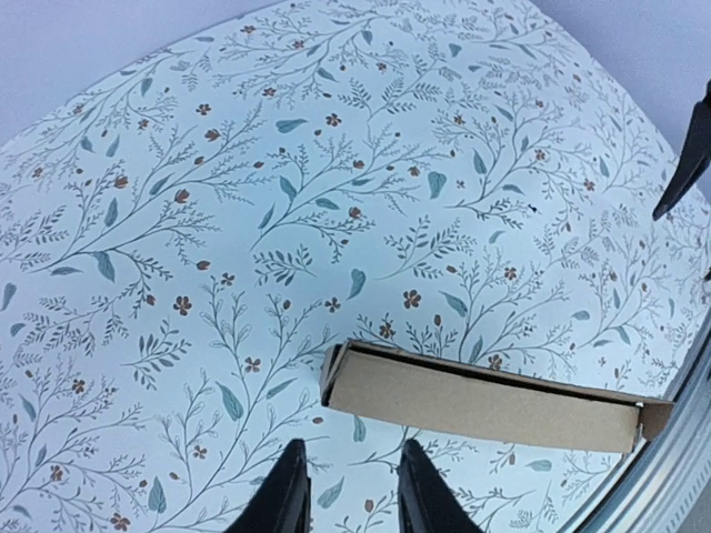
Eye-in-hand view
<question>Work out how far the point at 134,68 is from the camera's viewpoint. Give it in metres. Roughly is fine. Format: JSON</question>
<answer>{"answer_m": 0.38}</answer>
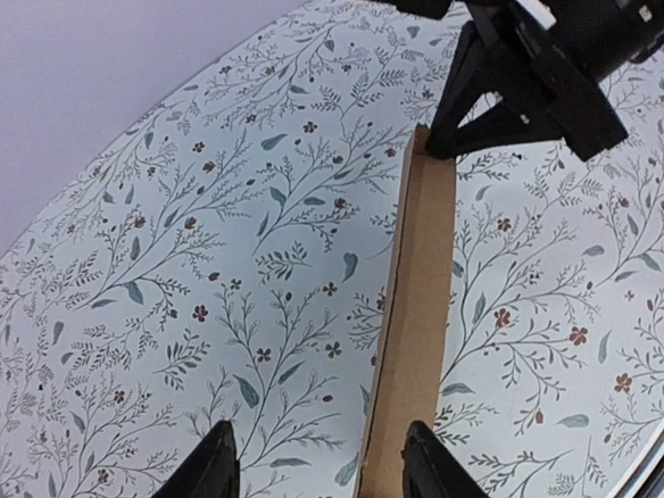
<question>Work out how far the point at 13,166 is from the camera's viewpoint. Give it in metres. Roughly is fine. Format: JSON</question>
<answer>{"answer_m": 0.40}</answer>
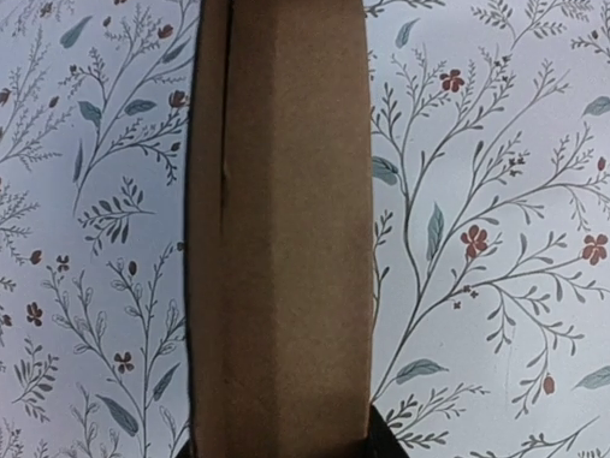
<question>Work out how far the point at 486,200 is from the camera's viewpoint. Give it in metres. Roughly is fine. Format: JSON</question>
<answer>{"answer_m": 0.20}</answer>
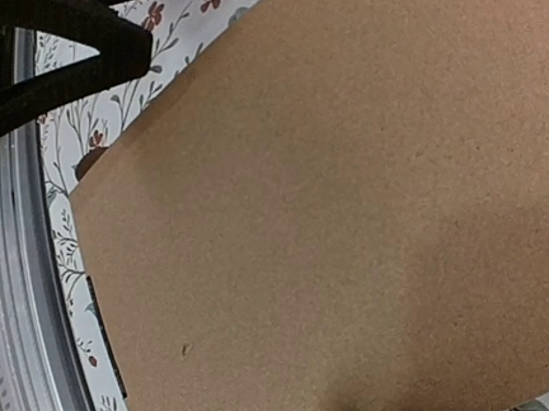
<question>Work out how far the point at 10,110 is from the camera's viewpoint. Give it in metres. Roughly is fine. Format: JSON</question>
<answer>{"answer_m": 0.11}</answer>
